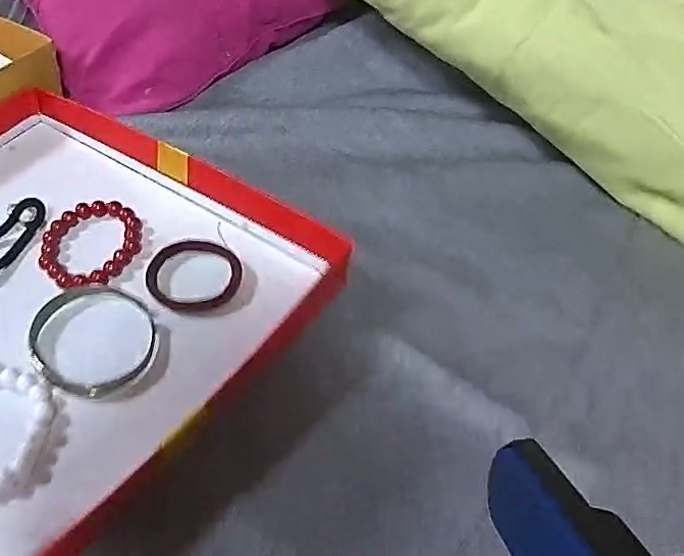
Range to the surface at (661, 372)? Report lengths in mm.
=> About 317 millimeters
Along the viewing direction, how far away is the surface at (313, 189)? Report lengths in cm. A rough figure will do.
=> About 38 centimeters
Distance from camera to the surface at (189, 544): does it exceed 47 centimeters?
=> No
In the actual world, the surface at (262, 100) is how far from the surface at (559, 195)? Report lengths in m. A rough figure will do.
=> About 0.22 meters
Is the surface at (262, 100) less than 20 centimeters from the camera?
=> No
